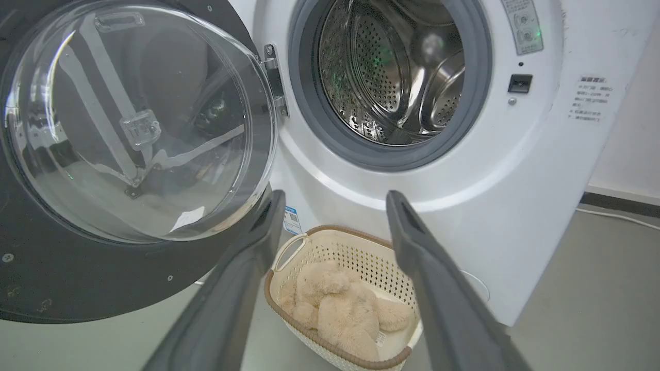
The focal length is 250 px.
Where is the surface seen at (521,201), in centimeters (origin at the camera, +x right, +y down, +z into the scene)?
(26.8, 2.6, 34.9)

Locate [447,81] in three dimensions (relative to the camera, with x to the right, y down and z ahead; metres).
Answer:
(0.308, -0.262, 0.652)

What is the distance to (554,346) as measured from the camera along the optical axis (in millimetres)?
469

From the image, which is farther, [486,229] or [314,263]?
[314,263]

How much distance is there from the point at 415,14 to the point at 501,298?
2.095ft

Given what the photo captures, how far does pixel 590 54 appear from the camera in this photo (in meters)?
0.237

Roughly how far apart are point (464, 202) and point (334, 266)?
13.12 inches

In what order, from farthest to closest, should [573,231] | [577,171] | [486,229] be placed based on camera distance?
1. [573,231]
2. [486,229]
3. [577,171]

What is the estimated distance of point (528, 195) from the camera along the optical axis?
339 millimetres

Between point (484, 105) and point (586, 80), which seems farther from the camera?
point (484, 105)

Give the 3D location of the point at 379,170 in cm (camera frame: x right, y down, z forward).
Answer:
(9.7, -2.3, 49.1)

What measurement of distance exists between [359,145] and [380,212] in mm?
141

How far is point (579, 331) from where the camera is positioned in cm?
48.0

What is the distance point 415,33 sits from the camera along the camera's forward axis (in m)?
0.647

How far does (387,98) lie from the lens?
77.9cm

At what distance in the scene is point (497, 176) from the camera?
35.4 cm

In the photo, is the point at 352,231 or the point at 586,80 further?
the point at 352,231

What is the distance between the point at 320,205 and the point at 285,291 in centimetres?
20.7

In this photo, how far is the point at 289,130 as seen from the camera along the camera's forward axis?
1.879 feet

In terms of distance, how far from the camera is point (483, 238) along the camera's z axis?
0.413 m

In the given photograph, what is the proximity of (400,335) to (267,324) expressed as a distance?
0.298 metres

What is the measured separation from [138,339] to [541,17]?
3.095 ft

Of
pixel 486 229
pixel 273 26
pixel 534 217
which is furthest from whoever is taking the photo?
pixel 273 26
